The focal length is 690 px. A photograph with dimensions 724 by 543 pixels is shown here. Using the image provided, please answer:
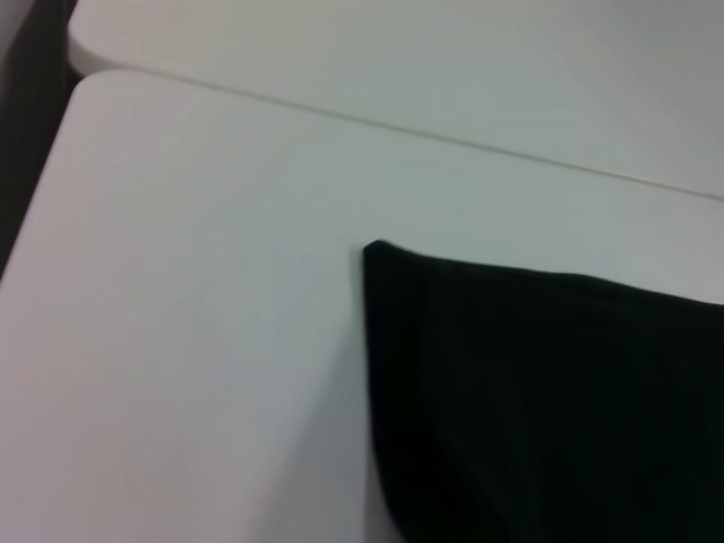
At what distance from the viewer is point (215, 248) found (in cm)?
30.6

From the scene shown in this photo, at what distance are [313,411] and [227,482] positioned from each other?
0.144ft

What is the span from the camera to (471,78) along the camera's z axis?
476 mm

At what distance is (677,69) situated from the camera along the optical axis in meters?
0.590

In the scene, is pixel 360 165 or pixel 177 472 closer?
pixel 177 472

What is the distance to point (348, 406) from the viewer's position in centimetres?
27.1

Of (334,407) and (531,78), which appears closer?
(334,407)

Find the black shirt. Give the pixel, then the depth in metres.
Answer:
[543,407], 0.300 metres

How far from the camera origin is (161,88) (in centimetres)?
36.9

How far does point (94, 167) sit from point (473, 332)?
0.620 feet

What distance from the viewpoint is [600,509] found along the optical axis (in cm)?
27.4

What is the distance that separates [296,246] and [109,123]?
0.112 meters

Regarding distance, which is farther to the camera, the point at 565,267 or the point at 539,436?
the point at 565,267

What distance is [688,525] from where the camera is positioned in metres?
0.282

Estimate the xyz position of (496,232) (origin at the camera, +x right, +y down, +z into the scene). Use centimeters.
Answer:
(7.7, -2.3, 37.2)

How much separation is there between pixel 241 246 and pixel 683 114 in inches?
15.52

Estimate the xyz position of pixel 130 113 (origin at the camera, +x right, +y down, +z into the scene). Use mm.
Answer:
(-112, -82, 349)

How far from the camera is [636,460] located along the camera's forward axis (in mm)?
295
